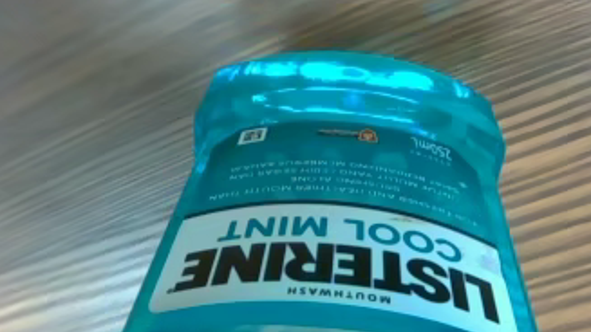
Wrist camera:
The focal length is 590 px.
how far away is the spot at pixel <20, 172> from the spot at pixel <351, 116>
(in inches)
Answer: roughly 6.0 inches
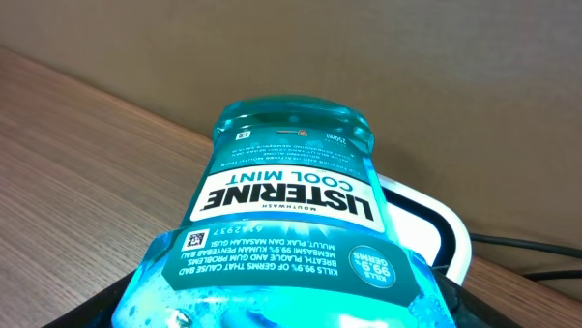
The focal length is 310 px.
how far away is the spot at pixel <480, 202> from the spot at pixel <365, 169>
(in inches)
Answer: roughly 6.1 inches
